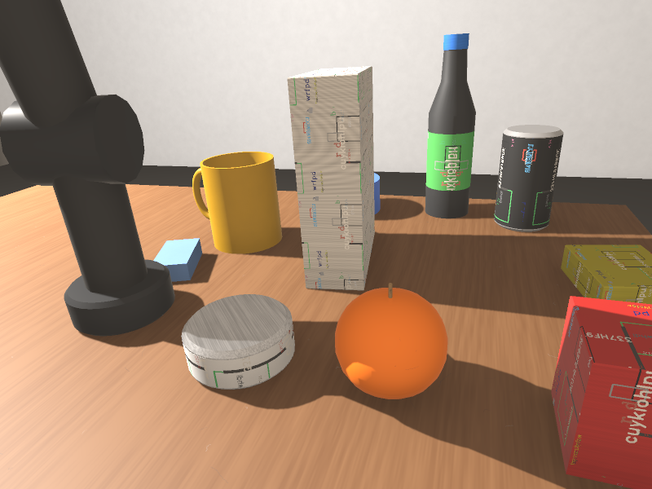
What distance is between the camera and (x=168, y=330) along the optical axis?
392 mm

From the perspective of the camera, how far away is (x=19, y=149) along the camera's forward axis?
0.33 metres

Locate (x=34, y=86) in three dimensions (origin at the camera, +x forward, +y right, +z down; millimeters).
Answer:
(309, -207, -112)

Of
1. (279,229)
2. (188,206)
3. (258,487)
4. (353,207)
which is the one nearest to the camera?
(258,487)

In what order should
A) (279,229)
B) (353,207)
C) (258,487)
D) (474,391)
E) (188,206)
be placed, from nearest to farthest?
1. (258,487)
2. (474,391)
3. (353,207)
4. (279,229)
5. (188,206)

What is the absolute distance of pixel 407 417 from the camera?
284 millimetres

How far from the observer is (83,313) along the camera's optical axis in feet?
1.24

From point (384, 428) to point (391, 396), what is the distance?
0.068ft

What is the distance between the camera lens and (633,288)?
0.36 meters

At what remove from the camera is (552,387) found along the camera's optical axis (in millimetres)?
294

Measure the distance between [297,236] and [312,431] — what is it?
0.32 meters

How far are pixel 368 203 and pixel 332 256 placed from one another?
0.274 ft

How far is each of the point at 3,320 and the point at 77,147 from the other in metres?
0.22

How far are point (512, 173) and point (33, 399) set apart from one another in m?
0.53

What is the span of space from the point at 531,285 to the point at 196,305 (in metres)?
0.33

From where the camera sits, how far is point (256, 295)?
37.0 centimetres

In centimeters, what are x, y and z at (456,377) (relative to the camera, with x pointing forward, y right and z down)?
(31.5, 9.5, 9.7)

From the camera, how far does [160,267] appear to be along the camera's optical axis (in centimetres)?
43.1

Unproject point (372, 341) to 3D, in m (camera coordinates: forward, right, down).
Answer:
(0.267, 0.028, 0.060)

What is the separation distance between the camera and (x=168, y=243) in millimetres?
525

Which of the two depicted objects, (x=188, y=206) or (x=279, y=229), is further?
(x=188, y=206)

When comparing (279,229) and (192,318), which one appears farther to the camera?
(279,229)

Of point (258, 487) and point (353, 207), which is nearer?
point (258, 487)
